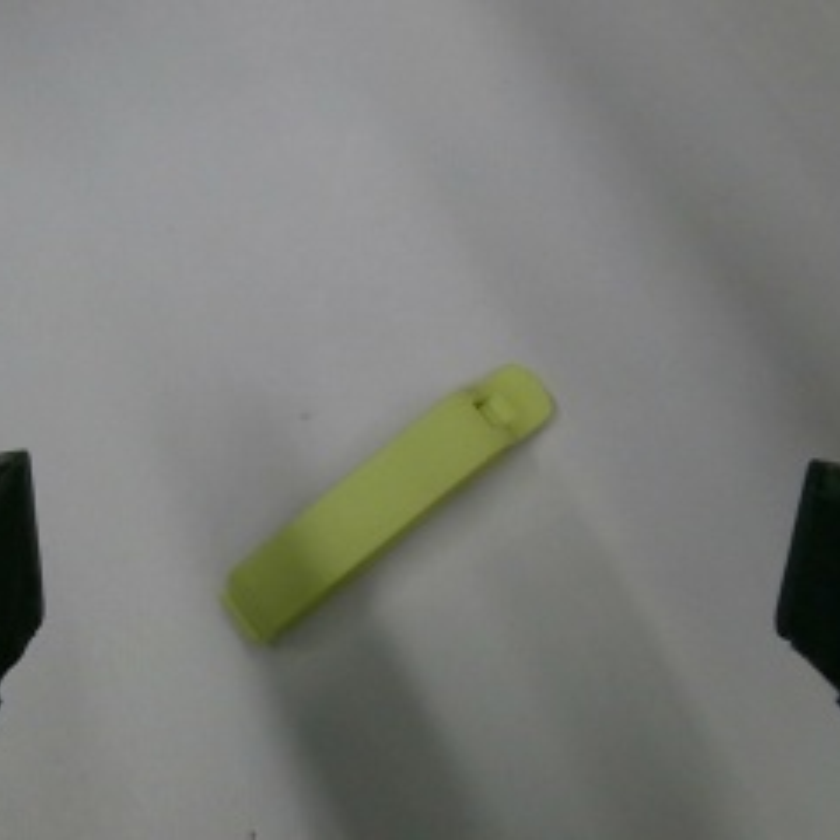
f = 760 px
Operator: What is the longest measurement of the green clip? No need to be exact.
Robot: 0.07 meters
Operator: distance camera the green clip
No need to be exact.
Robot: 0.14 meters
